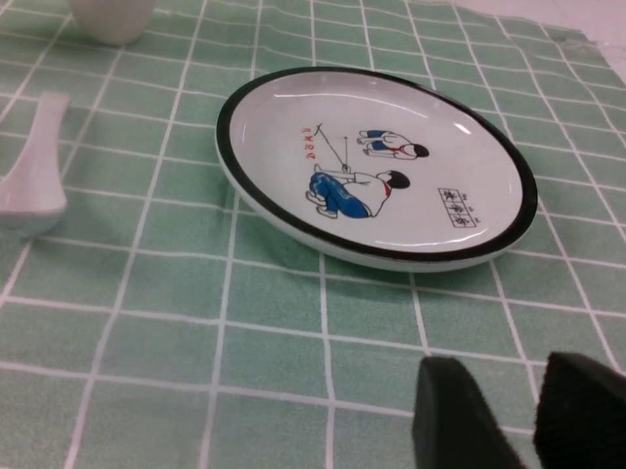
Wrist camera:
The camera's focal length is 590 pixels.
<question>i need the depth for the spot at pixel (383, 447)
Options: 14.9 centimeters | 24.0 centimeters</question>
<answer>24.0 centimeters</answer>
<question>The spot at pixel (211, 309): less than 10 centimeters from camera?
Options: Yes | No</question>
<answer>No</answer>
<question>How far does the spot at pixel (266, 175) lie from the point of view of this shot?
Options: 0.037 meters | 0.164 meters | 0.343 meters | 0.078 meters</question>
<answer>0.343 meters</answer>
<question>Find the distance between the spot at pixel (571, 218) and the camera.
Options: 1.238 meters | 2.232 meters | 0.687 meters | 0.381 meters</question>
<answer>0.381 meters</answer>
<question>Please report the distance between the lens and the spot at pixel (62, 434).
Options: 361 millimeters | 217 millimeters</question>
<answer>217 millimeters</answer>
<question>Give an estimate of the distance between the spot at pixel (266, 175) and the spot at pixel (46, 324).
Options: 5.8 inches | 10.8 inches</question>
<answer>5.8 inches</answer>
